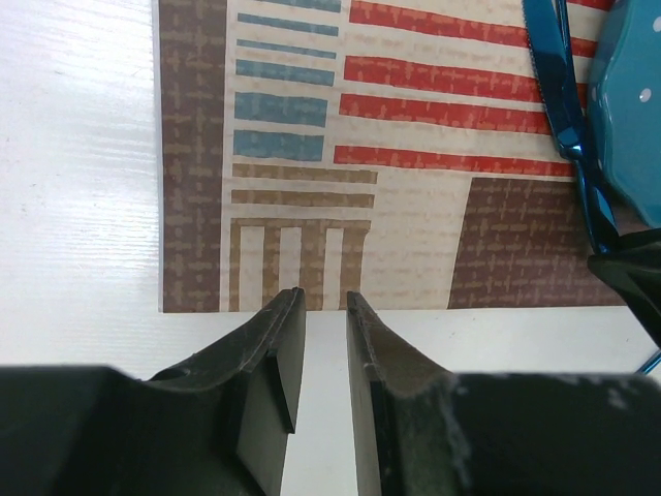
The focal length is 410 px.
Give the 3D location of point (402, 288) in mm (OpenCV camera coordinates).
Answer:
(41, 23, 248)

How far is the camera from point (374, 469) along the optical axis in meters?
0.066

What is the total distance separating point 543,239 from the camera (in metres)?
0.264

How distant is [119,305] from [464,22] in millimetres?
234

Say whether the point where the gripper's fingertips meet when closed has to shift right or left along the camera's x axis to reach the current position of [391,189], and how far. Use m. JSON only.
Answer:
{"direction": "right", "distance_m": 0.037}

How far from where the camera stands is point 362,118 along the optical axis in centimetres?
21.1

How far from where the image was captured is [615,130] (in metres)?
0.228

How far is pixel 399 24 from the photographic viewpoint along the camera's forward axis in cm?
19.9

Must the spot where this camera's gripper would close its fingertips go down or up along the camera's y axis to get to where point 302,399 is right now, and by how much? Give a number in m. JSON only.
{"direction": "down", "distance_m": 0.081}

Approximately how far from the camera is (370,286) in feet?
0.794

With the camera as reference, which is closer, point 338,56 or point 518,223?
point 338,56

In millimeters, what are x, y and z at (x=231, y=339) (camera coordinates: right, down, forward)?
(-24, 21, 96)

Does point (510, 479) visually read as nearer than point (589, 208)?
Yes

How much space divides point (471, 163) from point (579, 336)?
0.563ft

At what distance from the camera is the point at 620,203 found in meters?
0.265

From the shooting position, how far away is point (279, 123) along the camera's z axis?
20.2cm

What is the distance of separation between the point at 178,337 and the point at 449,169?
18.2 centimetres

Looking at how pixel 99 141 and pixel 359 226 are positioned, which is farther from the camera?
pixel 359 226

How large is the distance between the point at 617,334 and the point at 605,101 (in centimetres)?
18.6

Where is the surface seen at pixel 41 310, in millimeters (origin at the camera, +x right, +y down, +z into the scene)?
(-152, 30, 207)

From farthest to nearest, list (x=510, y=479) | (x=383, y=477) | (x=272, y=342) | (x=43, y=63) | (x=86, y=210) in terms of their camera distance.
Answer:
(x=86, y=210) > (x=43, y=63) > (x=272, y=342) > (x=383, y=477) > (x=510, y=479)

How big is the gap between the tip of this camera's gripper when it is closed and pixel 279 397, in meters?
0.049

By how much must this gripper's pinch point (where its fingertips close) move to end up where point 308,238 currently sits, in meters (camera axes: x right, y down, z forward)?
(-0.010, -0.024, 0.076)

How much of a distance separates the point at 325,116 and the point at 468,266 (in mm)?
128

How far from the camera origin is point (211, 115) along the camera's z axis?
194 millimetres

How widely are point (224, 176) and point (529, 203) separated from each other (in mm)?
185

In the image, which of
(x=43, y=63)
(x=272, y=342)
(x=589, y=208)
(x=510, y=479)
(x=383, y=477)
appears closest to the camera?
(x=510, y=479)
